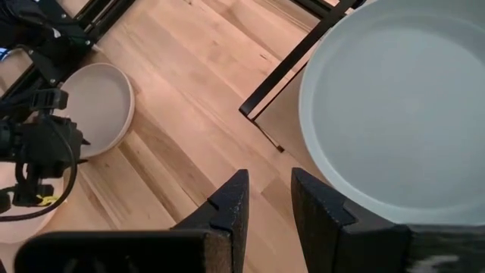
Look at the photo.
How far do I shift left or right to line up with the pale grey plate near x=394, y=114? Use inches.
From here, 4.7 inches right.
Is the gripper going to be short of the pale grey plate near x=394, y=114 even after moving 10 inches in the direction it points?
No
